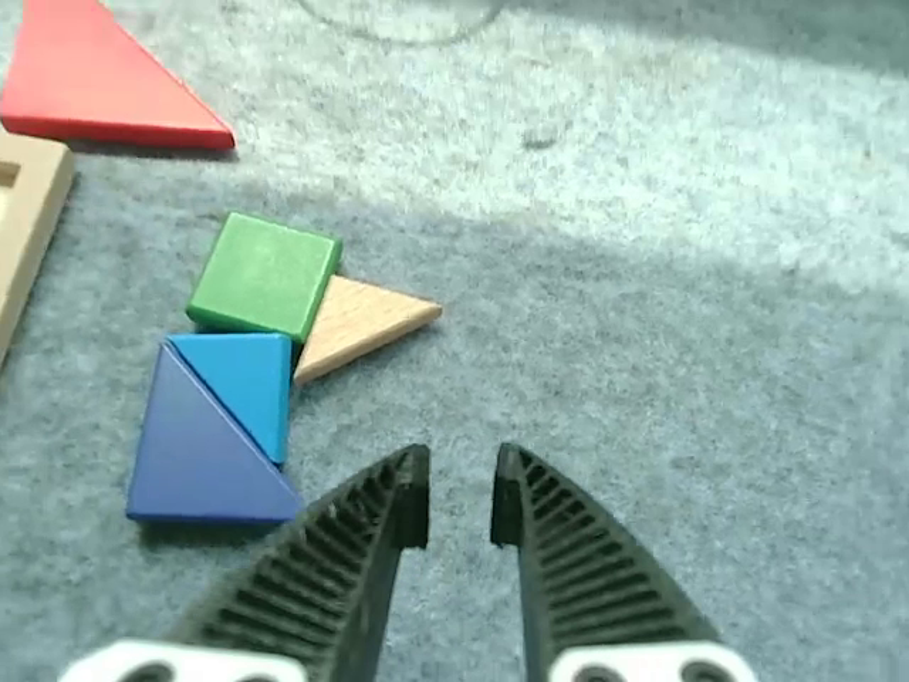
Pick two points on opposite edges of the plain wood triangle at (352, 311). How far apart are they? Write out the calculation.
Real size ≈ 2.5 cm
Edges: (335, 276), (370, 349)
Apparent size = sqrt((370 - 335)^2 + (349 - 276)^2) = 81 px
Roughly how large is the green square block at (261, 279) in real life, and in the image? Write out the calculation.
Real size ≈ 3.5 cm
Edges: (207, 262), (322, 300)
Apparent size = sqrt((322 - 207)^2 + (300 - 262)^2) = 121 px
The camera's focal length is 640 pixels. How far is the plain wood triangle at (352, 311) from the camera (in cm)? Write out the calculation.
Depth = focal length * real size / apparent size = 640 * 2.5 / 81 = 19.8 cm
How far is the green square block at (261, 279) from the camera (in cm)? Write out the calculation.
Depth = focal length * real size / apparent size = 640 * 3.5 / 121 = 18.5 cm
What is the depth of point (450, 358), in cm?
19.7
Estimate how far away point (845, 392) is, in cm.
21.6
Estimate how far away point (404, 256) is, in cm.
20.8
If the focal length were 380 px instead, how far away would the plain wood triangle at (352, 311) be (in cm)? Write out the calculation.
Depth = focal length * real size / apparent size = 380 * 2.5 / 81 = 11.7 cm
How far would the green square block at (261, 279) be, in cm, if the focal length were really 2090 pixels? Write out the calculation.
Depth = focal length * real size / apparent size = 2090 * 3.5 / 121 = 60.5 cm
